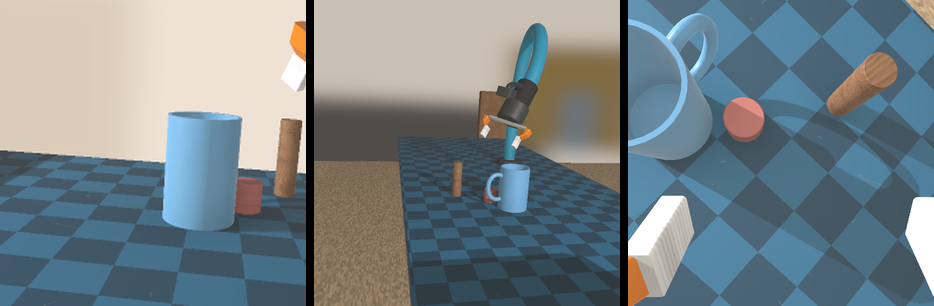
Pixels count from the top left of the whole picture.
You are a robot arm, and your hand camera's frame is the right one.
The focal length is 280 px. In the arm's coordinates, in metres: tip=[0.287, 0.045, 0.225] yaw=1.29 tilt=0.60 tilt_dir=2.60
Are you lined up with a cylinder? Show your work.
Cylinder: at (743, 119)
Where the gripper would land if it went straight down: (773, 194)
Offset right in the image ≈ -0.026 m
Offset up in the image ≈ 0.060 m
Image right, in the arm's axes = (cos(yaw), sin(yaw)) = (cos(1.29), sin(1.29)) = (0.277, 0.961)
Image up, in the arm's axes = (-sin(yaw), cos(yaw)) = (-0.961, 0.277)
Move = offset right * image right + offset up * image up = -0.026 * (0.277, 0.961) + 0.060 * (-0.961, 0.277) = (-0.065, -0.008) m
New position = tip + move = (0.287, 0.045) + (-0.065, -0.008) = (0.222, 0.037) m
Distance to move = sqrt((-0.065)^2 + (-0.008)^2) = 0.065 m
Lined up (within 0.02 m)? 0.065 >= 0.02, so no
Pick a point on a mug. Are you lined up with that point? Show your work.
Mug: at (653, 88)
Where the gripper would land if it went straight down: (773, 194)
Offset right in the image ≈ -0.100 m
Offset up in the image ≈ 0.089 m
Image right, in the arm's axes = (cos(yaw), sin(yaw)) = (cos(1.29), sin(1.29)) = (0.277, 0.961)
Image up, in the arm's axes = (-sin(yaw), cos(yaw)) = (-0.961, 0.277)
Move = offset right * image right + offset up * image up = -0.100 * (0.277, 0.961) + 0.089 * (-0.961, 0.277) = (-0.113, -0.071) m
New position = tip + move = (0.287, 0.045) + (-0.113, -0.071) = (0.174, -0.026) m
Distance to move = sqrt((-0.113)^2 + (-0.071)^2) = 0.133 m
Lined up (within 0.02 m)? 0.133 >= 0.02, so no
